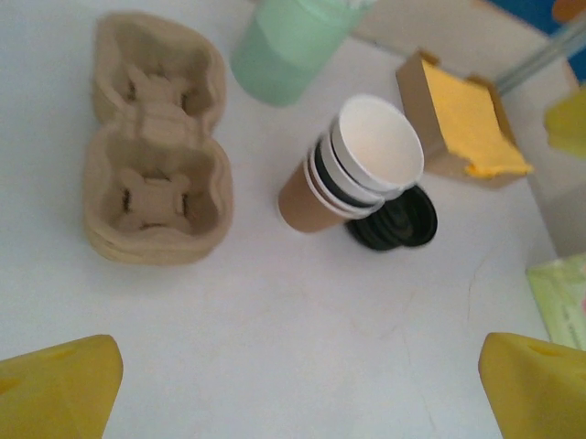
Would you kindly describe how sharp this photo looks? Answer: The photo is rather soft and blurry, with little fine detail.
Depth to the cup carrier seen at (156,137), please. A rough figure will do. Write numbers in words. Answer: Twenty-eight centimetres.
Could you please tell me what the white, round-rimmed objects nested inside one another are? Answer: Stacked paper cups
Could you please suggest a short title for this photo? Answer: Takeaway Supplies on a White Table
